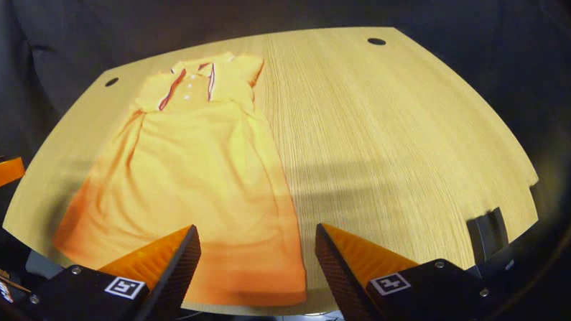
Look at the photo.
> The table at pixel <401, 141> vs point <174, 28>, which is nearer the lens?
Should be the table at pixel <401, 141>.
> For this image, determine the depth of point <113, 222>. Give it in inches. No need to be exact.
Looks like 9 inches.
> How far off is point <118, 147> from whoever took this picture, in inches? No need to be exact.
The depth is 12 inches.
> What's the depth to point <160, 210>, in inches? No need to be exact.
Maybe 9 inches.
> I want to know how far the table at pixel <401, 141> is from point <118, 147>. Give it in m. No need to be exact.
About 0.42 metres, straight-line.
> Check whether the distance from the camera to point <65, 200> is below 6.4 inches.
no
